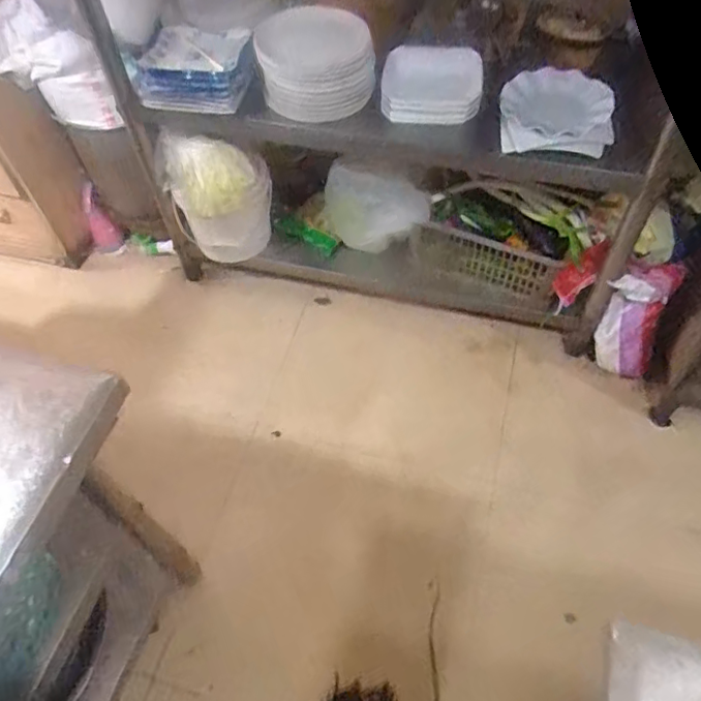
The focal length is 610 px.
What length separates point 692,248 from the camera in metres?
1.30

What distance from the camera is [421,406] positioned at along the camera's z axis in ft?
5.32

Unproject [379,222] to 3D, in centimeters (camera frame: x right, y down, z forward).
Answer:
(7.8, -33.8, 160.4)

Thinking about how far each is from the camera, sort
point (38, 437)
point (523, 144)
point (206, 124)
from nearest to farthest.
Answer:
point (38, 437) < point (523, 144) < point (206, 124)

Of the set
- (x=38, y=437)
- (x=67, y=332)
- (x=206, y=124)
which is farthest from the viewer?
(x=67, y=332)

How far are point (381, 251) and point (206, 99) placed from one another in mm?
593

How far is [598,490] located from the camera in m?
1.49

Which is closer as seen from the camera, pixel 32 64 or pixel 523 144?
pixel 523 144

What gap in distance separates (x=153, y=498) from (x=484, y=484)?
0.81 metres

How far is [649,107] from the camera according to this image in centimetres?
126.3

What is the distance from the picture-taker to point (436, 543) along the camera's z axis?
143.4 cm

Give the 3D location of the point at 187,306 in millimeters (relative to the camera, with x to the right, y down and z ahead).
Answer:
(-447, -121, 1663)

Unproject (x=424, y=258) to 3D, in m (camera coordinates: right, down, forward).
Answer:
(0.197, -0.244, 1.617)

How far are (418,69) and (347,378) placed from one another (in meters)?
0.79

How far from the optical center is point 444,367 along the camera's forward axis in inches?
65.55

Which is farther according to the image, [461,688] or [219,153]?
[219,153]

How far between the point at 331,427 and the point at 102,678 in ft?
2.46

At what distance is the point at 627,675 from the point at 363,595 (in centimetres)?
92.7

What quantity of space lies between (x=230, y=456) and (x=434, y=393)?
56.4 centimetres

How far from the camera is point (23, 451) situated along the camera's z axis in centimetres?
65.7

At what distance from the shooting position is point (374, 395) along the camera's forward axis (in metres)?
1.64

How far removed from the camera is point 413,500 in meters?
1.50

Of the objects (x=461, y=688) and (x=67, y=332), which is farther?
(x=67, y=332)
